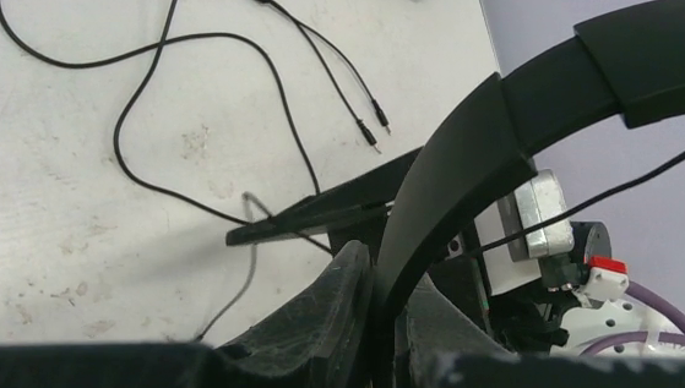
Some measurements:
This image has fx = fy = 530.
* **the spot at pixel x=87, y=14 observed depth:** 45 centimeters
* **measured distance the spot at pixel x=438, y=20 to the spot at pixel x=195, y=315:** 51 centimeters
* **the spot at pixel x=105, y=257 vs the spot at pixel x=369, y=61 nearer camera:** the spot at pixel x=105, y=257
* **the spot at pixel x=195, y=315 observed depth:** 47 centimeters
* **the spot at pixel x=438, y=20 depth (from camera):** 73 centimeters
